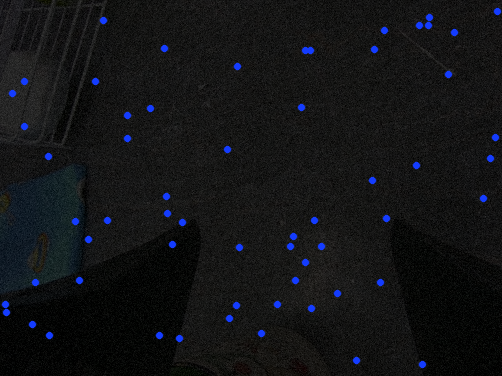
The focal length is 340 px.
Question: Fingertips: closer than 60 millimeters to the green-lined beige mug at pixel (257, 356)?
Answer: No.

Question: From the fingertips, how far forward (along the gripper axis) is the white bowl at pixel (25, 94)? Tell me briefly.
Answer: About 233 millimeters, forward only.

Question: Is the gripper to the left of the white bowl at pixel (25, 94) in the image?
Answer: No.

